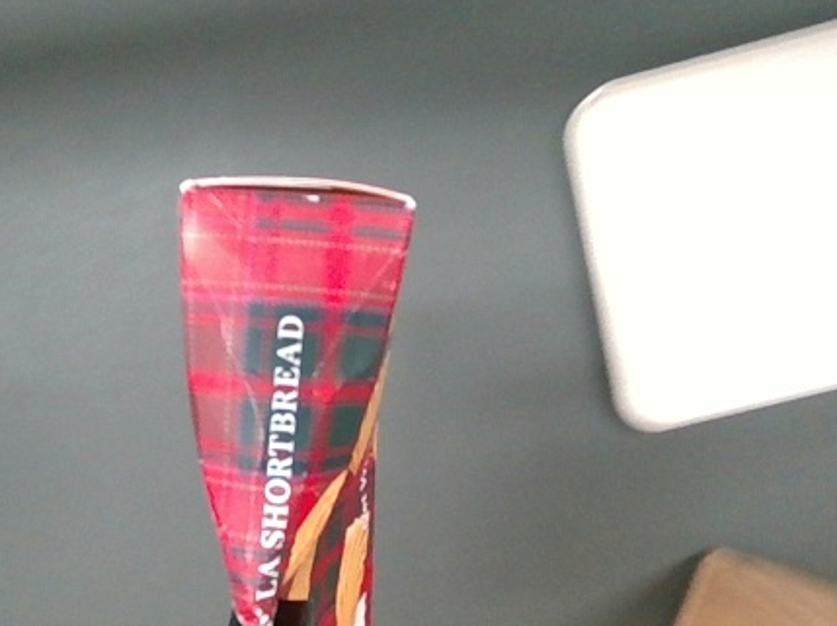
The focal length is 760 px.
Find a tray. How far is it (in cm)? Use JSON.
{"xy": [767, 234], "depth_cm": 57.1}
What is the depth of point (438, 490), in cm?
61.7
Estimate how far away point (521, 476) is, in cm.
61.3
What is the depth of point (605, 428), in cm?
60.4
